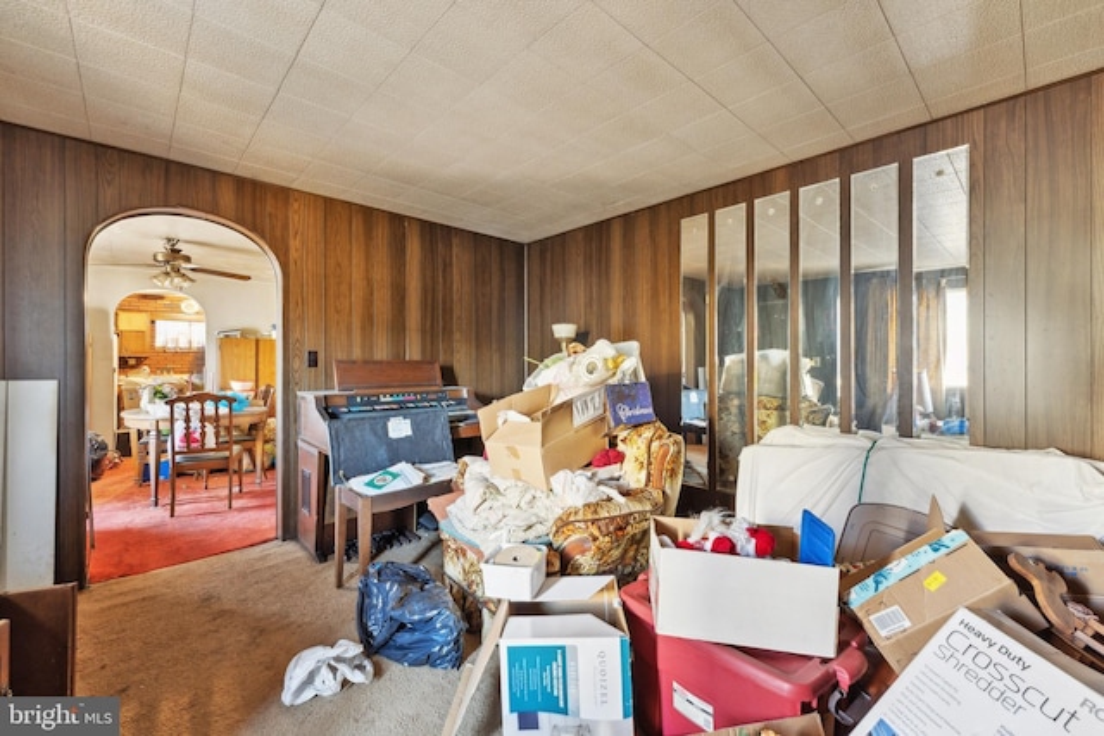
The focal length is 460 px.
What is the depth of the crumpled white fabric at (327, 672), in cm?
170.2
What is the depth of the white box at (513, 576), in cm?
150.3
